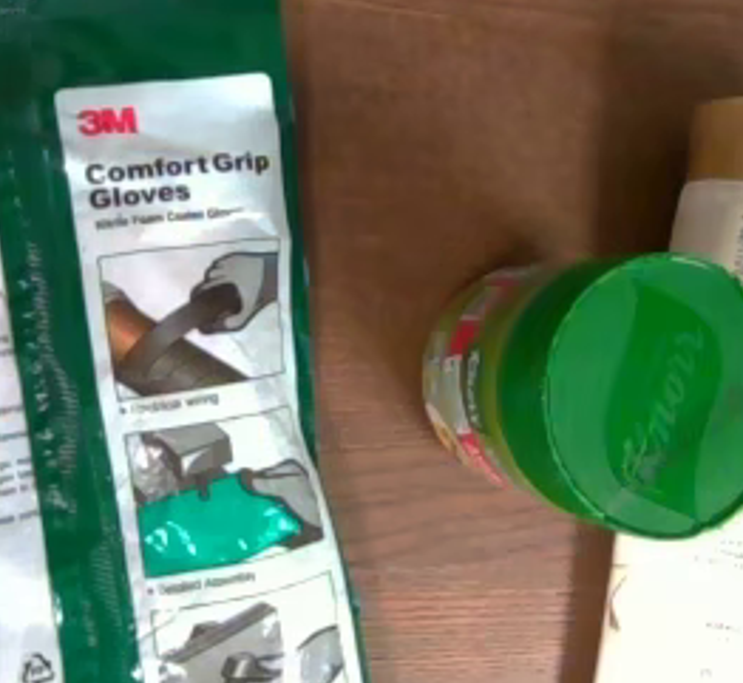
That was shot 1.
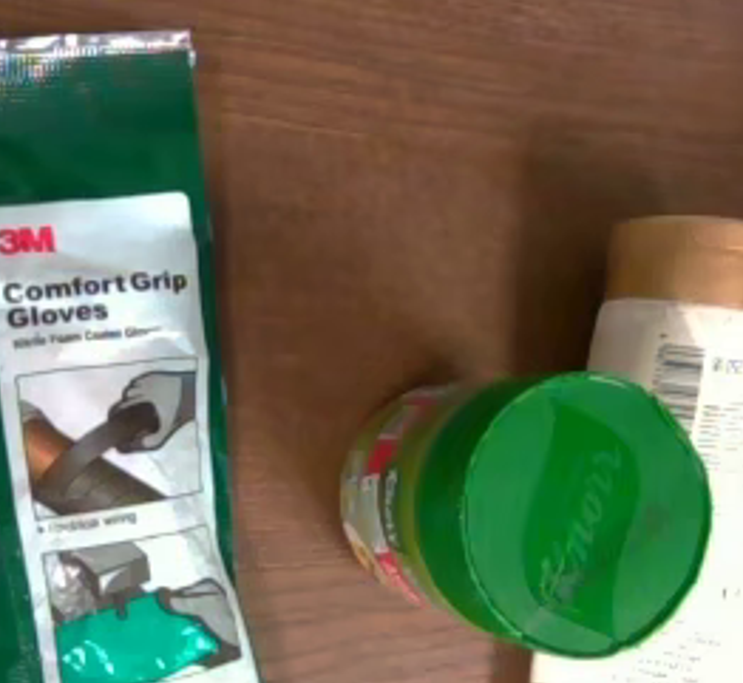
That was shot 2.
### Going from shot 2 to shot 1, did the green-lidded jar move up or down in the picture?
up

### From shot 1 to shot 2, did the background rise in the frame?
no

